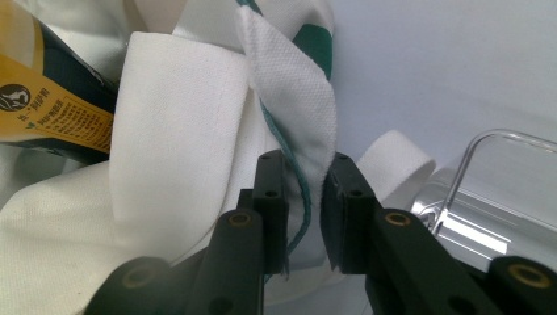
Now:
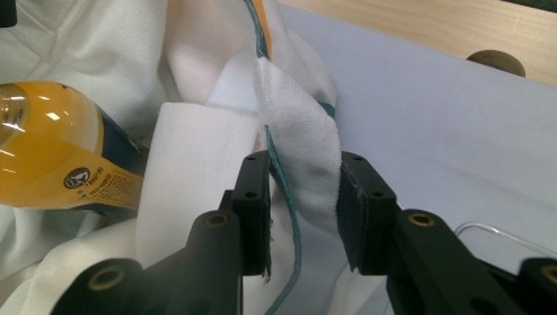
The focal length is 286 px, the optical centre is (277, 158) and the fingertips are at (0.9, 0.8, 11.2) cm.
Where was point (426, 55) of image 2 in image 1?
out of view
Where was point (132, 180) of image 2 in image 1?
[94, 114]
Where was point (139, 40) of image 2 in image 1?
out of view
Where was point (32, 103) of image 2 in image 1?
out of view
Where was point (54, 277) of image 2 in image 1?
[23, 221]
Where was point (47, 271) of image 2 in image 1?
[14, 214]
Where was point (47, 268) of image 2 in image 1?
[14, 211]
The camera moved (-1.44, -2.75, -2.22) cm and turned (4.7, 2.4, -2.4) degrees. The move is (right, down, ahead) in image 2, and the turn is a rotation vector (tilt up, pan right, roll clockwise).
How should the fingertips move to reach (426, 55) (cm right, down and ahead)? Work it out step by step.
Same point in image 1: out of view, so can't triangulate
Estimated depth ≈ 25.0 cm
Right of the camera = (x - centre x) × depth / focal length = (426 - 277) × 25.0 / 286 = 13.0 cm
Down from the camera = (y - centre y) × depth / focal length = (55 - 158) × 25.0 / 286 = -9.0 cm
Offset = (right, down, depth) - fingertips = (13.0, -9.0, 25.0) - (0.9, 0.8, 11.2) = (12.1, -9.8, 13.8) cm
Would the fingertips close on that exact spot? no
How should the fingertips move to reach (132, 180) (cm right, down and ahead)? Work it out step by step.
Same point in image 1: (94, 114)
Lens distortion: small
With the camera's turn undone = (94, 114) rotated by (-4.7, -2.4, 2.4) degrees = (80, 129)
Disparity in x = 80 - 132 = -52 px
Pixels from centre = 80 - 277 = -197 px
Depth = (focal length × move right - pixels from centre × move ahead) / disparity = (286 × (-1.44) - (-197) × (-2.22)) / (-52) = (-411.84 - 437.34) / (-52) = -849.18 / (-52) = 16.3 cm
Right of the camera = (x - centre x) × depth / focal length = (132 - 277) × 16.3 / 286 = -8.3 cm
Down from the camera = (y - centre y) × depth / focal length = (180 - 158) × 16.3 / 286 = 1.3 cm
Offset = (right, down, depth) - fingertips = (-8.3, 1.3, 16.3) - (0.9, 0.8, 11.2) = (-9.2, 0.5, 5.1) cm
Would the fingertips close on that exact spot? no
